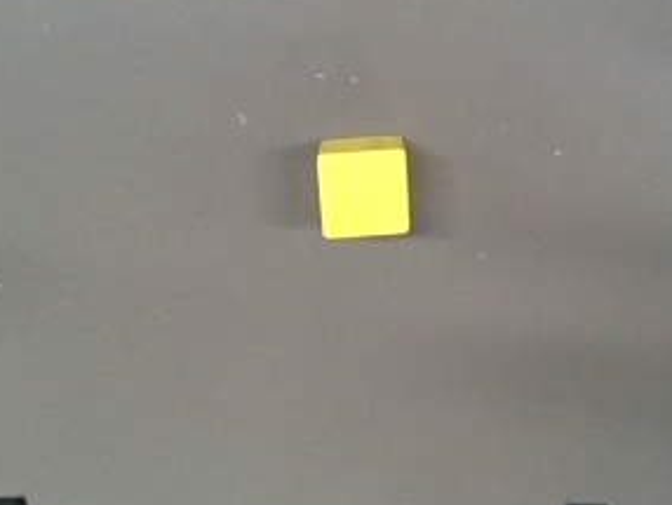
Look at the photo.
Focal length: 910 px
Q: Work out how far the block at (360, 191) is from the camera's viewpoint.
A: Approximately 507 mm.
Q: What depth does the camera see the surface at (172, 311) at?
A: It's 589 mm away.
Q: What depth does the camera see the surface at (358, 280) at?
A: Its depth is about 576 mm.
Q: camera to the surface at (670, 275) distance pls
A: It's roughly 563 mm from the lens.
